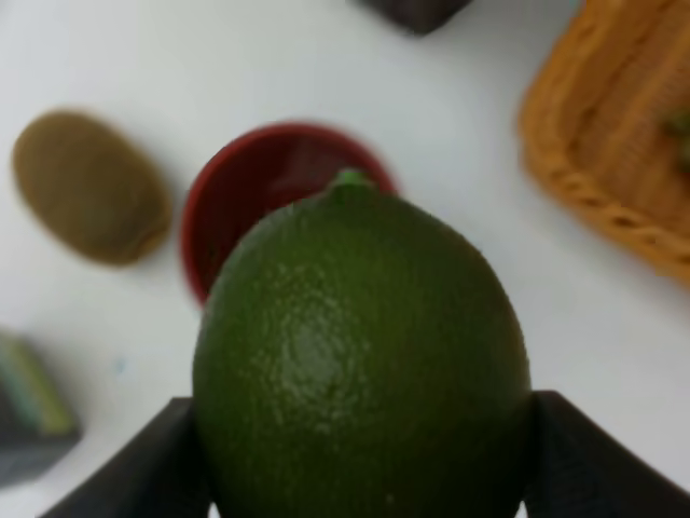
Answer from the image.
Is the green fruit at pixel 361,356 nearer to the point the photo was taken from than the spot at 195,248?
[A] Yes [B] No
A
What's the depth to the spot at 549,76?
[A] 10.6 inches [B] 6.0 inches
A
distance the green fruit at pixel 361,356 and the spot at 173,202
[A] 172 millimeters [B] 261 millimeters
B
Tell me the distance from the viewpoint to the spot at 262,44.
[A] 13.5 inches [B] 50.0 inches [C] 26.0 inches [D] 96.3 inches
A
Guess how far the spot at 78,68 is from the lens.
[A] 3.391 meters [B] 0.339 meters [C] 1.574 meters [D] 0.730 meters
B
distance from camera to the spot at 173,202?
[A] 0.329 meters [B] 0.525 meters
A
